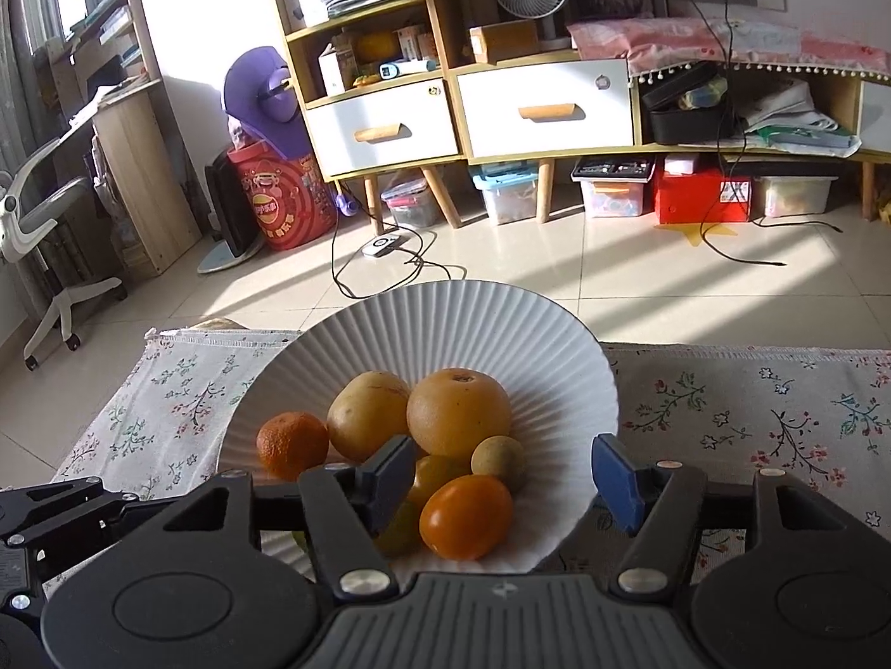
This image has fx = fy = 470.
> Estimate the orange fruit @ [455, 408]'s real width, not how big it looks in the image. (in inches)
About 1.9in, judging by the image.
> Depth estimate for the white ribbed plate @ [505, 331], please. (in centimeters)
26.8cm or so.
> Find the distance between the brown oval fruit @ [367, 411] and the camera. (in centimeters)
Its depth is about 21.7cm.
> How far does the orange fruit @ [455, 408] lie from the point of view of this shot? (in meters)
The camera is 0.206m from the orange fruit @ [455, 408].
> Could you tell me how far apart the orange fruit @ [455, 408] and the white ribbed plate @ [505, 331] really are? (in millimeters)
~75mm
